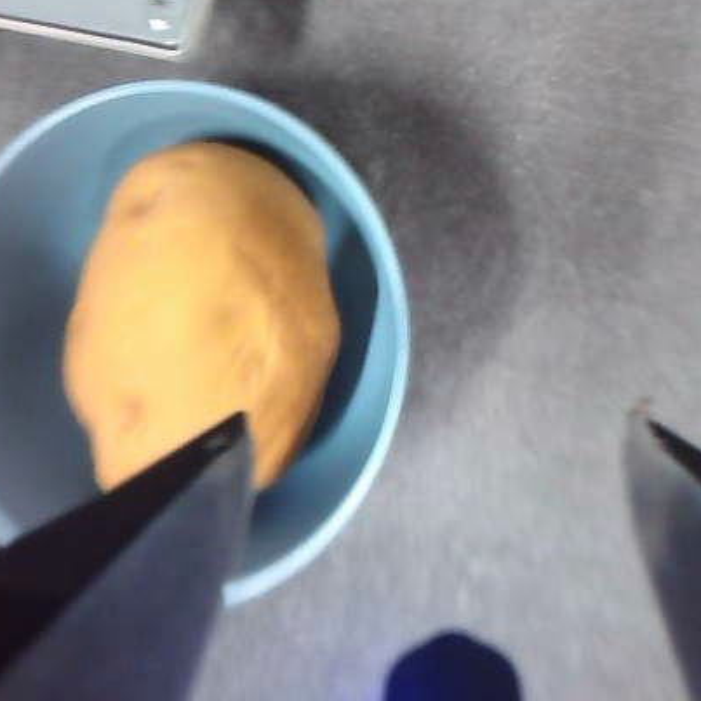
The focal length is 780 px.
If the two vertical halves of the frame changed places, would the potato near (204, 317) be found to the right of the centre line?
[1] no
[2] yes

2

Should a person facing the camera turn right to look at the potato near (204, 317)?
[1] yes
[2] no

1

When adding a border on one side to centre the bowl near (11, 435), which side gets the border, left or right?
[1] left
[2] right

1

